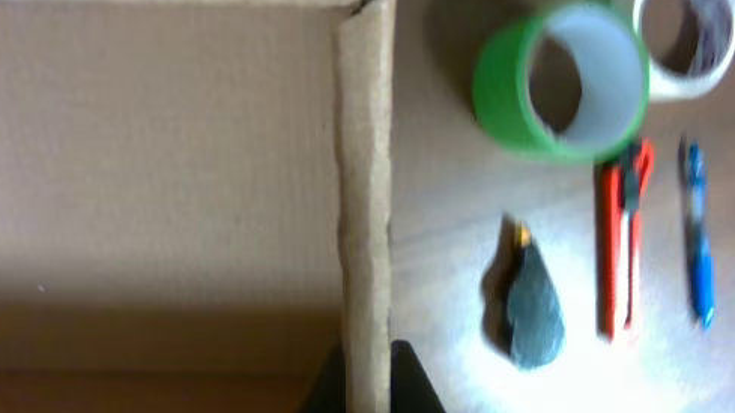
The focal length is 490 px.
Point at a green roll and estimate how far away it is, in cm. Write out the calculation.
Position in the image: (582, 24)
Edges: (474, 80), (648, 80)
Size in the image = 648 − 474 = 174 px
True size ≈ 10.0 cm
Distance from the camera = focal length × true size ÷ size in the image = 490 × 10.0 ÷ 174 = 28.2 cm
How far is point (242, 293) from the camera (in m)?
0.165
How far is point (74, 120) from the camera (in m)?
0.143
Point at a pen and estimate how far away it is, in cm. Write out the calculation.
Position in the image: (696, 236)
Edges: (689, 142), (706, 328)
Size in the image = √((706 − 689)² + (328 − 142)²) = 187 px
True size ≈ 14.4 cm
Distance from the camera = focal length × true size ÷ size in the image = 490 × 14.4 ÷ 187 = 37.7 cm
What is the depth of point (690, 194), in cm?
36.1
